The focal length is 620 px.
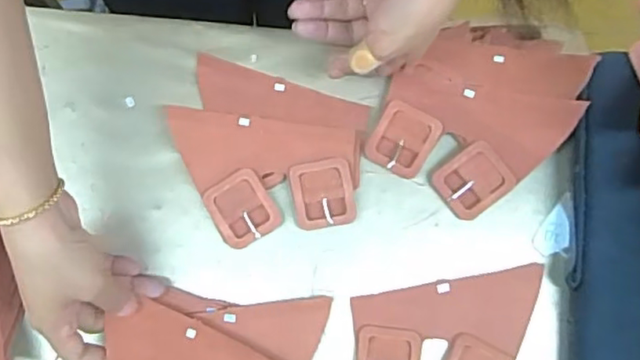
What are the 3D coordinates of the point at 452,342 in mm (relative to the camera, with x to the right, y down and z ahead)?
(97, 120, 468)

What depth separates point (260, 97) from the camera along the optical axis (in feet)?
1.607

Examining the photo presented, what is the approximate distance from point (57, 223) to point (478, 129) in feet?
1.032

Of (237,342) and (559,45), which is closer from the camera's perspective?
(237,342)

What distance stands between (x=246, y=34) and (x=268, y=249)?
0.177 meters

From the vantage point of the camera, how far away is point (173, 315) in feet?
1.457

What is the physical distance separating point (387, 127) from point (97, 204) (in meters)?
0.236

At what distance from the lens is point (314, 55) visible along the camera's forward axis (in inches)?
20.19

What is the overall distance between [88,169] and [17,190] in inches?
5.47

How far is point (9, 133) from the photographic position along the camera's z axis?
33.7cm

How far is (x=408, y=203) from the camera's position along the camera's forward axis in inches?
19.45

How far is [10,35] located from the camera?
0.339 metres

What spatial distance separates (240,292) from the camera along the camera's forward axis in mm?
466

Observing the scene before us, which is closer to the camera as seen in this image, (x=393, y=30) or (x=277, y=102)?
(x=393, y=30)

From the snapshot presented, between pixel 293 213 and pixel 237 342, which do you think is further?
pixel 293 213

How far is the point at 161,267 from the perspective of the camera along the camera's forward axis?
468 millimetres

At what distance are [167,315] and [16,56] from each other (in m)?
0.208

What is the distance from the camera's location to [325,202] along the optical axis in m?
0.475

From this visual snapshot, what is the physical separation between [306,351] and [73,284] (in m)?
0.172

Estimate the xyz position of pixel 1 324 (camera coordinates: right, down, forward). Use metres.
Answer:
(-0.226, 0.103, 0.422)

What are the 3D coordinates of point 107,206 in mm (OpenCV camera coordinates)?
(-168, 21, 477)
